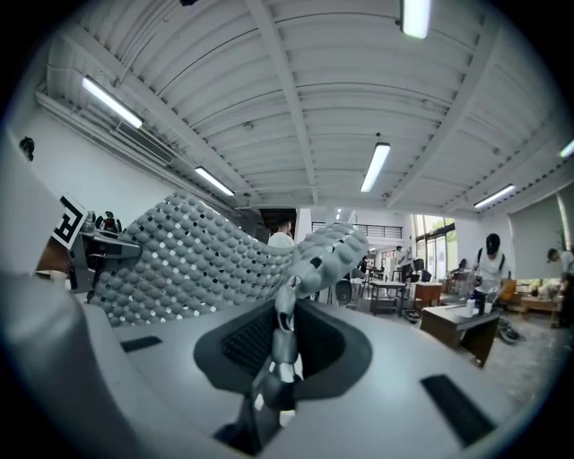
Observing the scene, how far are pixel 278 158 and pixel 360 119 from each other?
4.644ft

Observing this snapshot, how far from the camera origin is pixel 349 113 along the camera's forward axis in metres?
1.196

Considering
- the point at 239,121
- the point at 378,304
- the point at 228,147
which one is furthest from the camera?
the point at 378,304

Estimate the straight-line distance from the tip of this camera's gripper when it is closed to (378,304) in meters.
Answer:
3.639

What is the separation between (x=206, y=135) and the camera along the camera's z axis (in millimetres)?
1678

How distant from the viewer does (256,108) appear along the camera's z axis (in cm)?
126.8

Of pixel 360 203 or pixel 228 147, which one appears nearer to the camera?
pixel 228 147

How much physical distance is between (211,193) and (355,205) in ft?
12.866

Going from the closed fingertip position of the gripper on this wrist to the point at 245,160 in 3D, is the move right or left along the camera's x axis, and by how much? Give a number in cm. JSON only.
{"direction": "left", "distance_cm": 82.3}

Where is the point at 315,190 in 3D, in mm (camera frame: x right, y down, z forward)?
(549, -851, 2785)

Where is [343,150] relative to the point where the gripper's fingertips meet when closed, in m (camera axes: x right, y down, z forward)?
(0.818, -1.271, 1.693)

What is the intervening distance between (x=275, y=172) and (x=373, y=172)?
1.804m

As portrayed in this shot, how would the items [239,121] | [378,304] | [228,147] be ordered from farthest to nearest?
1. [378,304]
2. [228,147]
3. [239,121]

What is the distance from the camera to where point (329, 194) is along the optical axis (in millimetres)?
3295

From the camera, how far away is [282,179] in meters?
2.890

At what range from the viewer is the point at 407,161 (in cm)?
165.0

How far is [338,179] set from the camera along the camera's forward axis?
2.598 m

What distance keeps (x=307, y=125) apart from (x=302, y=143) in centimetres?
25.3

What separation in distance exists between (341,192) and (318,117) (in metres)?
1.996

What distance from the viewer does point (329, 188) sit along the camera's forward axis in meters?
2.996

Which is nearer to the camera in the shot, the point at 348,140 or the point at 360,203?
the point at 348,140

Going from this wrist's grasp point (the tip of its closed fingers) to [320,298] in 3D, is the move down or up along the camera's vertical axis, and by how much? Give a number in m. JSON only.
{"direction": "down", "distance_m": 1.522}

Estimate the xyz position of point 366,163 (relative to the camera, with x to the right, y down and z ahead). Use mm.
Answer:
(1298, -1132, 1975)

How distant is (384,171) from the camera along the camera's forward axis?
205.1cm

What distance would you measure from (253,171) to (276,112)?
57.92 inches

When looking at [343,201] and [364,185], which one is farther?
[343,201]

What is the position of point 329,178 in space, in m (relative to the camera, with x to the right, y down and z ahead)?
(0.823, -1.060, 2.617)
